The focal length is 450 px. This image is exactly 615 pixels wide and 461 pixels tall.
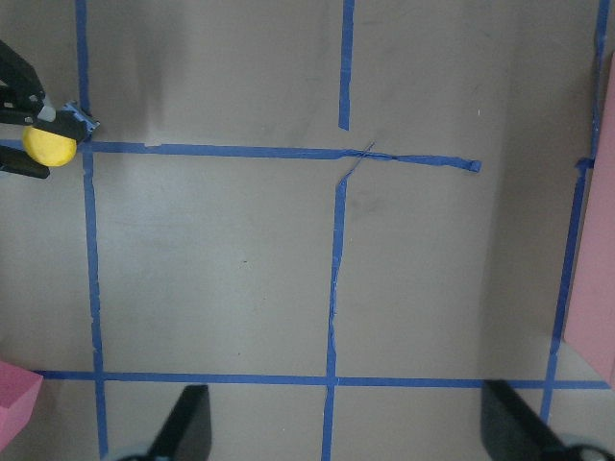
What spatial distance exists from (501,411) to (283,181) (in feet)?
1.093

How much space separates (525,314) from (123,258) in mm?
420

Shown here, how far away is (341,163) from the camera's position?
0.435m

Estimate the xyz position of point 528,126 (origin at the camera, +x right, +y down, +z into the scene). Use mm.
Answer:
(214, -103, 433)

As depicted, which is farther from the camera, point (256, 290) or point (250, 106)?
point (256, 290)

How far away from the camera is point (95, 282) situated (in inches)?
17.76

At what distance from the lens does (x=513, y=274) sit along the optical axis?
0.463 metres

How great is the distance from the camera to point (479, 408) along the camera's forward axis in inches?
19.86

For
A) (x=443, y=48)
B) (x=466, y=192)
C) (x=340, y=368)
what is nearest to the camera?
(x=443, y=48)

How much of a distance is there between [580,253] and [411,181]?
0.629 feet

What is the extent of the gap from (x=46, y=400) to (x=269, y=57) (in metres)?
0.426

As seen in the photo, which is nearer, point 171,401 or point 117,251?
point 117,251

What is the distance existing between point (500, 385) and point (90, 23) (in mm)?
438

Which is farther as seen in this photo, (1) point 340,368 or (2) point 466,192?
(1) point 340,368

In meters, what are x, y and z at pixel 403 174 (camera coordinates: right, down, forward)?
(0.093, -0.057, 0.439)

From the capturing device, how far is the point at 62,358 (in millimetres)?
466

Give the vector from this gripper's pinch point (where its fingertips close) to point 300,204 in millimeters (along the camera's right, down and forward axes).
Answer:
(-21, -86, 281)

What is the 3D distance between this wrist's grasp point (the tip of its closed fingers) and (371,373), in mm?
337

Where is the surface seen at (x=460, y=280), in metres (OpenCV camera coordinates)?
(0.157, 0.051, 0.462)

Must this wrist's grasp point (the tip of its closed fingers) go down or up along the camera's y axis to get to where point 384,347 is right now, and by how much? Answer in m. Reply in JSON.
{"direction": "down", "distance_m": 0.065}

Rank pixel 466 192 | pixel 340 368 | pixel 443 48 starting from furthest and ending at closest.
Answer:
pixel 340 368 → pixel 466 192 → pixel 443 48

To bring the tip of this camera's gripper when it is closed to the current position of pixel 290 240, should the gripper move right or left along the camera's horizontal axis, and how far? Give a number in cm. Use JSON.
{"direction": "left", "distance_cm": 3.0}

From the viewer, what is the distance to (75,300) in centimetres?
45.4

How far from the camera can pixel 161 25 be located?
1.330 ft

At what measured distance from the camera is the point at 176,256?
449 millimetres

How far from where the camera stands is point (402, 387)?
48.4 centimetres

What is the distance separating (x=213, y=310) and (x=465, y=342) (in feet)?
0.880
